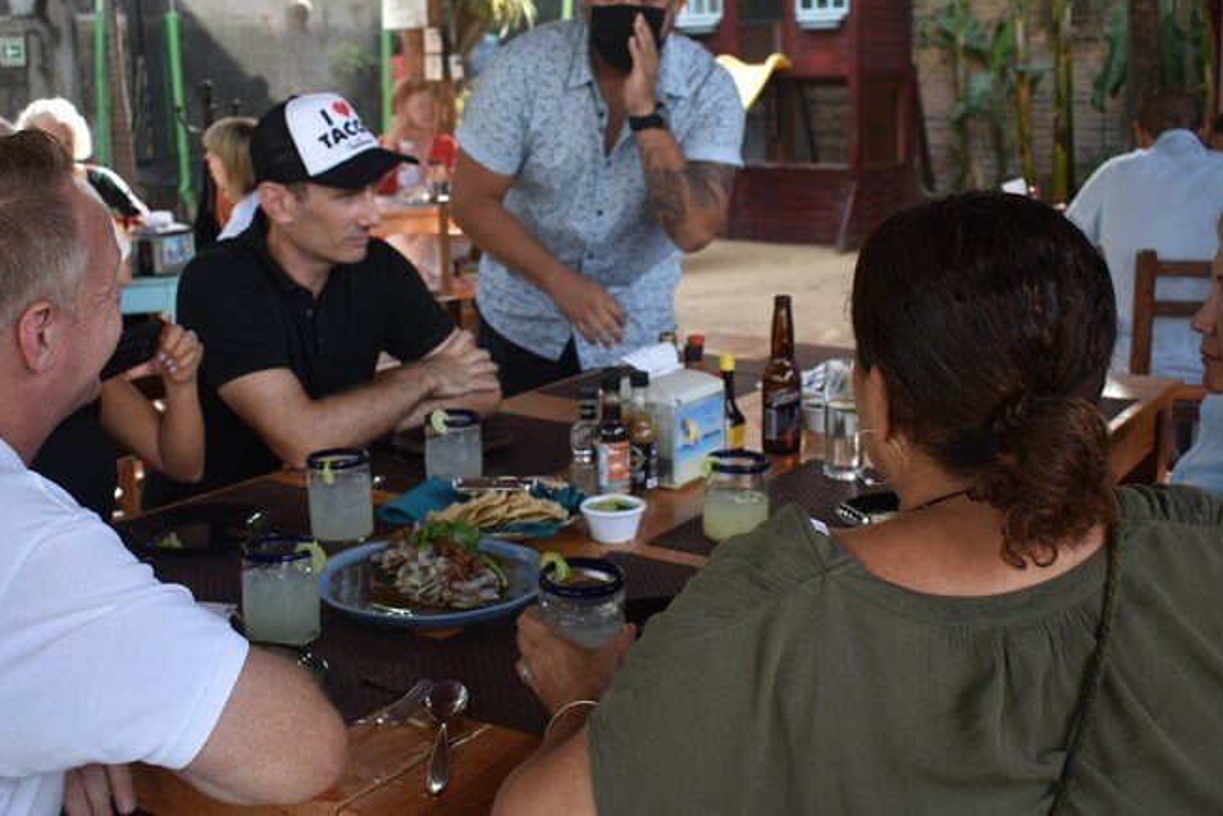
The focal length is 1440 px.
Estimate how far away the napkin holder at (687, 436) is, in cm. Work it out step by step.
Opposite edges: (683, 368), (694, 482)
True size: about 20.8 cm
Size in the image = sqrt((694 - 683)^2 + (482 - 368)^2) = 115 px
Distance from the camera = focal length * true size / size in the image = 1440 * 20.8 / 115 = 260.5 cm
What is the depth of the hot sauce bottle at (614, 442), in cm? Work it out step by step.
Opposite edges: (613, 378), (612, 494)
True size: about 20.1 cm
Size in the image = sqrt((613 - 612)^2 + (494 - 378)^2) = 116 px
Distance from the camera = focal length * true size / size in the image = 1440 * 20.1 / 116 = 249.5 cm
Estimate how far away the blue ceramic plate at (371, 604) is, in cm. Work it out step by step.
Opposite edges: (320, 589), (537, 583)
True size: about 31.0 cm
Size in the image = sqrt((537 - 320)^2 + (589 - 583)^2) = 217 px
Distance from the camera = focal length * true size / size in the image = 1440 * 31.0 / 217 = 205.7 cm
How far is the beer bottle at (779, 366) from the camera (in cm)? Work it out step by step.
Opposite edges: (781, 294), (781, 457)
True size: about 32.4 cm
Size in the image = 457 - 294 = 163 px
Distance from the camera = focal length * true size / size in the image = 1440 * 32.4 / 163 = 286.2 cm
